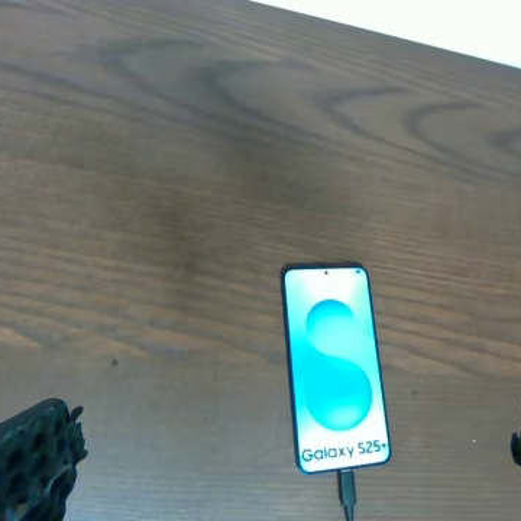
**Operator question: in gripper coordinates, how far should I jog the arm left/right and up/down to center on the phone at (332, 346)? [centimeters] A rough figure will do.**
3cm to the right, then 15cm down

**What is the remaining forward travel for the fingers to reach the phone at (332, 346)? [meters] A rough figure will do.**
approximately 0.24m

